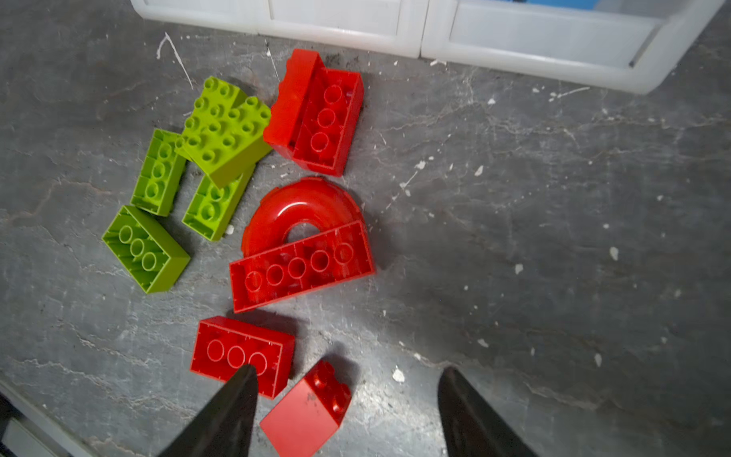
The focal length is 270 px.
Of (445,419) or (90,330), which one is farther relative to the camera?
(90,330)

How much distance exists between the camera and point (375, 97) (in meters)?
0.198

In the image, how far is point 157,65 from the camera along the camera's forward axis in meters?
0.240

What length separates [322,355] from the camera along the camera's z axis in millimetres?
184

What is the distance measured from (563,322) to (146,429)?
0.988 ft

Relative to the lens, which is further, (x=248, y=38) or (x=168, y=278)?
(x=248, y=38)

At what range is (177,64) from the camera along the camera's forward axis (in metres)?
0.235

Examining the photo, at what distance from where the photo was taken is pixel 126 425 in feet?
0.667

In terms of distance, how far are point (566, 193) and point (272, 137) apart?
0.187 meters

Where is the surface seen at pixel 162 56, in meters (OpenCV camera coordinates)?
(-0.192, -0.152, 0.239)

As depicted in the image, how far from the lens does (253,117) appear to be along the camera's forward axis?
0.187m

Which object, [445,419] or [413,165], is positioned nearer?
[445,419]

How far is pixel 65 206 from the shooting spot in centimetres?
24.1

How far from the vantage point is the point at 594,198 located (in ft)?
0.552

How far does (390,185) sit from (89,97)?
0.315 metres

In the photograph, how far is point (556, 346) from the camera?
0.535 feet

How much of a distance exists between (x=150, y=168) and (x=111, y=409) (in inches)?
7.38

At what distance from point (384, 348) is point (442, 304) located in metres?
0.046

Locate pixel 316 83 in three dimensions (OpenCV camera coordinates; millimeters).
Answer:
(-34, -93, 181)

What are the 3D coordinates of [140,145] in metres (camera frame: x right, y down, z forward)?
(-0.206, -0.071, 0.232)

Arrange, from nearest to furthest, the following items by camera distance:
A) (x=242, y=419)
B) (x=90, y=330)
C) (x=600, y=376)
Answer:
1. (x=242, y=419)
2. (x=600, y=376)
3. (x=90, y=330)

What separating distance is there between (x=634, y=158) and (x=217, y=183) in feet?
0.849

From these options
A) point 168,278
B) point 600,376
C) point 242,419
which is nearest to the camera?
point 242,419
